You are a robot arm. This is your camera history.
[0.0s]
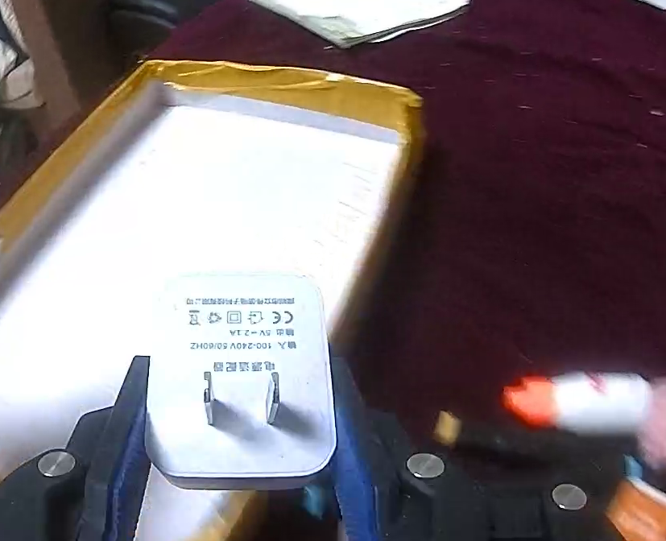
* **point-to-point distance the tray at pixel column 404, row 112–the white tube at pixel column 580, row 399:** 191 millimeters.
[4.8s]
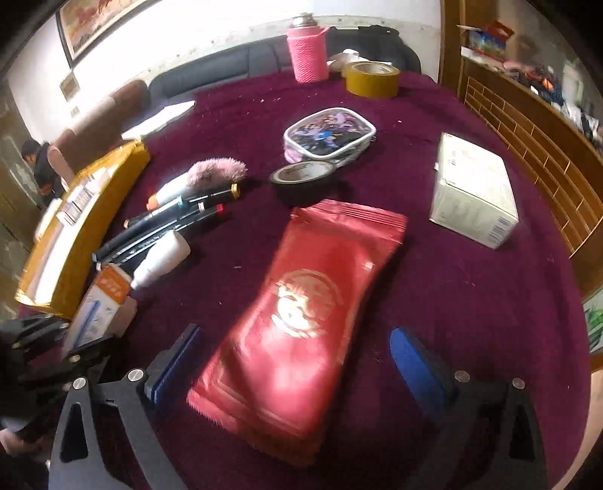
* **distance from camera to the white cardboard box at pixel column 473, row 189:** 138 millimeters.
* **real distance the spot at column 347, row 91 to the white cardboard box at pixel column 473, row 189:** 361 millimeters.
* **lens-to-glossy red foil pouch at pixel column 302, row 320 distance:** 124 millimeters.
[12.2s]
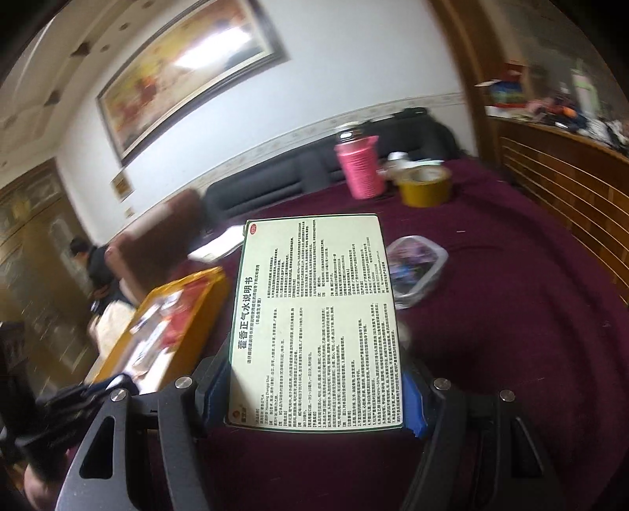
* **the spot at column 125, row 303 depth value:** 1438 millimeters.
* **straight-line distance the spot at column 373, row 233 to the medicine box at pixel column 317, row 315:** 49 millimeters.
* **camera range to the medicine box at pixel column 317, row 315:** 98 millimeters.
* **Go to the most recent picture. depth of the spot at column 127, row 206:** 2055 millimeters.
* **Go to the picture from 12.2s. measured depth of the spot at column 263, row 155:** 1684 millimeters.
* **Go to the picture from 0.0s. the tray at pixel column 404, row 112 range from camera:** 291 millimeters.
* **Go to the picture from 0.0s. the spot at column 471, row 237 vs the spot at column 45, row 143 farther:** The spot at column 45, row 143.
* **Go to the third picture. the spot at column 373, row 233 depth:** 115 millimeters.
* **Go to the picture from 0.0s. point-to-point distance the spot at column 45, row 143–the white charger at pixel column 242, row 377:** 372 millimeters.
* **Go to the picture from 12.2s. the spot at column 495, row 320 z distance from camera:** 197 millimeters.
